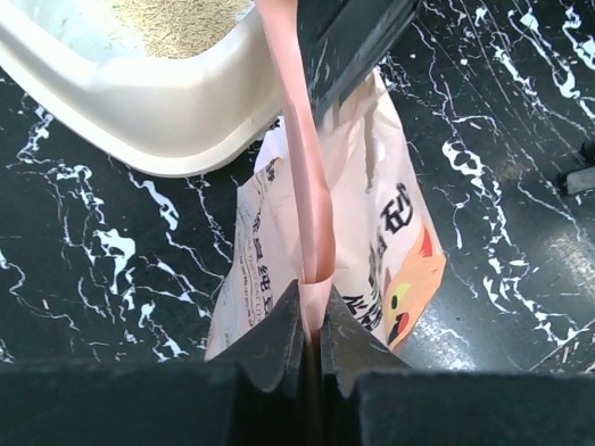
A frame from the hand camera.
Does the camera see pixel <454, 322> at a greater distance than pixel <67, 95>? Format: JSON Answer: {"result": true}
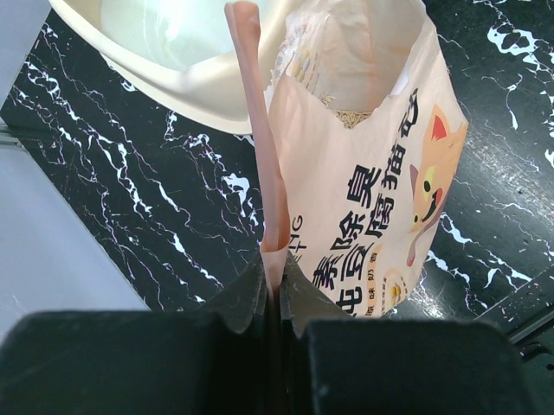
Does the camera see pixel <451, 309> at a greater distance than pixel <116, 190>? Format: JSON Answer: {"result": false}
